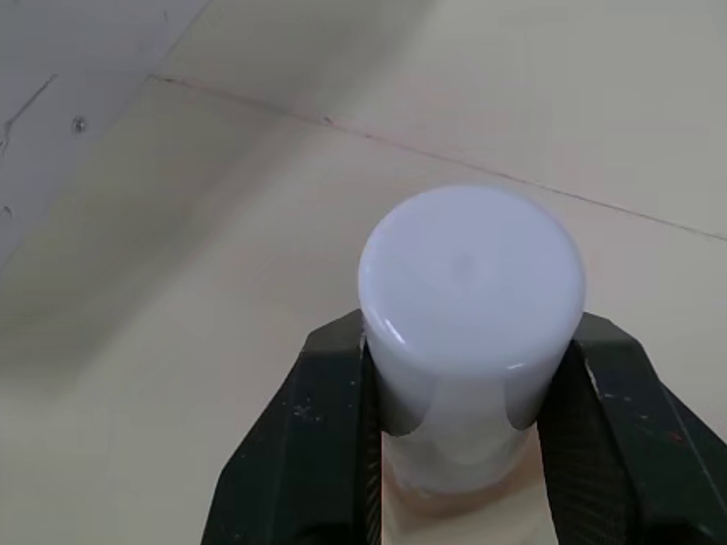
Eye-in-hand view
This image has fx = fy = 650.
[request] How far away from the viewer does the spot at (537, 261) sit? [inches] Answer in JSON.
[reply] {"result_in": 3}
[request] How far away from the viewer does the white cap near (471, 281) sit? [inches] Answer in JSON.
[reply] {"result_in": 3}
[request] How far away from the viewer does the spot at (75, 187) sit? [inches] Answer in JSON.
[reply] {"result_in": 8}
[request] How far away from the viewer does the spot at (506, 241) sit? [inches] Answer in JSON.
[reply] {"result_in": 3}
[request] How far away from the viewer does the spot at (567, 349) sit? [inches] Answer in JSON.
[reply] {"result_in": 3}
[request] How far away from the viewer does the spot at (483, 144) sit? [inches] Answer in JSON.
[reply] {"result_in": 8}
